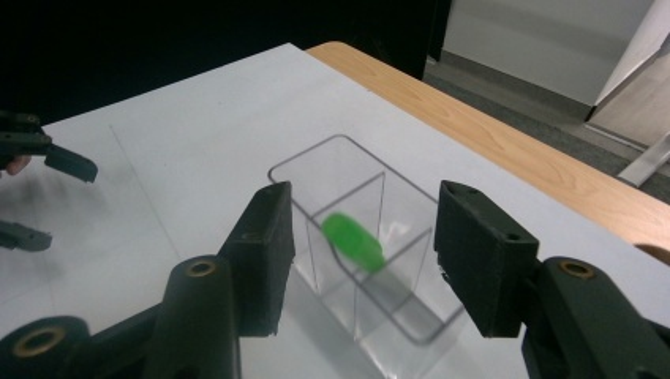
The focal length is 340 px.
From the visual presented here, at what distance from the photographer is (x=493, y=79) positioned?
165.0cm

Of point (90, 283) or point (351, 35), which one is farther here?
point (351, 35)

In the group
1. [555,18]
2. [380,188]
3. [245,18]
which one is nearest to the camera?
[380,188]

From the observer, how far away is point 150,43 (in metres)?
0.787

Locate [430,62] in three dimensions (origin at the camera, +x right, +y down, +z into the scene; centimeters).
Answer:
(52.2, -68.8, 185.9)

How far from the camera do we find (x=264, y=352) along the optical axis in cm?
23.2

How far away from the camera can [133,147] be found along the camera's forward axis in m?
0.388

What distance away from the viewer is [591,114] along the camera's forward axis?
1.425 meters

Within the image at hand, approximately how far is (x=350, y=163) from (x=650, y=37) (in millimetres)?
1845

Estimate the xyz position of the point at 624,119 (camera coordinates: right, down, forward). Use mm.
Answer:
(1227, -295, 1439)

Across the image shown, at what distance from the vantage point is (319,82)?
477 millimetres

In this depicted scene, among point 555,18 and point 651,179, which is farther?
point 555,18

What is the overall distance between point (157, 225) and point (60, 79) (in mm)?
618

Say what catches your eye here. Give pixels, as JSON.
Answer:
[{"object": "clear box", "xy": [316, 158]}]

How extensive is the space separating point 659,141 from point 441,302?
1579 millimetres

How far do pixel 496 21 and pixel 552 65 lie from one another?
1.003ft

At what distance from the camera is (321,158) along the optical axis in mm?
229

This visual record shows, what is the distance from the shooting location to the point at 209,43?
0.888 meters
